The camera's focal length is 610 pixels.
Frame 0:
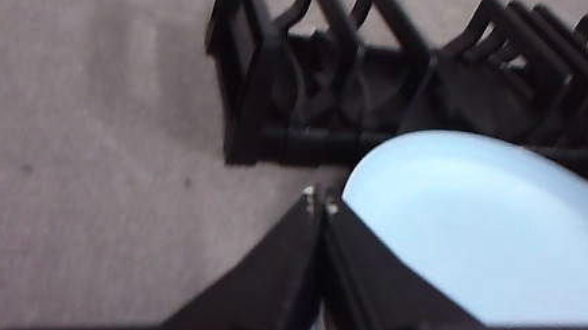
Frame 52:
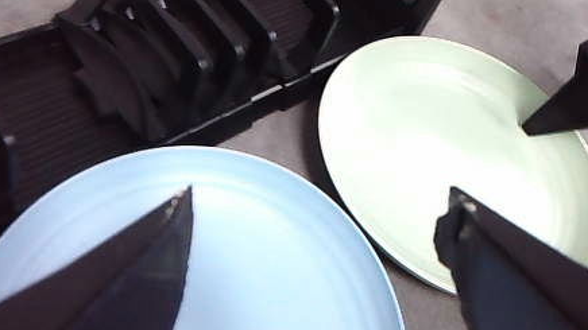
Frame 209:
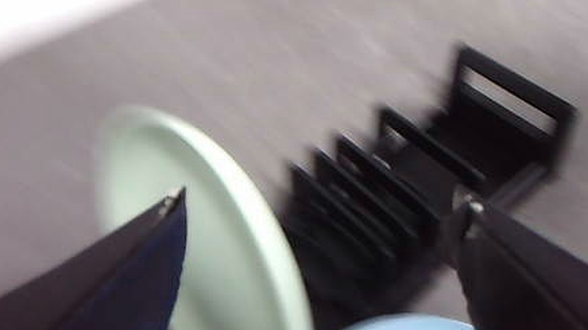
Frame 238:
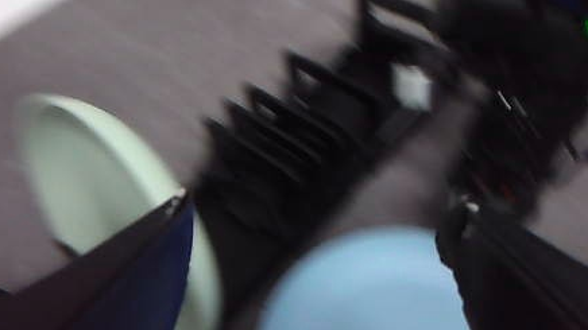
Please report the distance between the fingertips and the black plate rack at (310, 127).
The black plate rack at (310, 127) is 35.7 centimetres away.
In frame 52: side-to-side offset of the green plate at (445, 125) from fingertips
Best guess: 9.1 centimetres right.
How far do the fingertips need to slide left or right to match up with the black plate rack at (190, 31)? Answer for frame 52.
Probably 7.3 centimetres left.
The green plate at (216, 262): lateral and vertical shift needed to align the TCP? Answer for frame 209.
Translate 6.5 centimetres left and 16.6 centimetres down.
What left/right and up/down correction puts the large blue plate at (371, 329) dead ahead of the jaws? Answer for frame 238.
3.7 centimetres right and 25.0 centimetres down to line up with the large blue plate at (371, 329).
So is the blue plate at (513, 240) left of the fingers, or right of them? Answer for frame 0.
Right!
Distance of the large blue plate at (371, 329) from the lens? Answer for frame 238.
Approximately 44.5 centimetres.
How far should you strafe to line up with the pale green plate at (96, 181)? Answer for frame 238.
About 16.2 centimetres left.
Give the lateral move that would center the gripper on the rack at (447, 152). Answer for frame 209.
That's 9.7 centimetres right.
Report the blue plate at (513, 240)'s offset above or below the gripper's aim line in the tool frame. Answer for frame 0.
Estimate: 13.6 centimetres down.
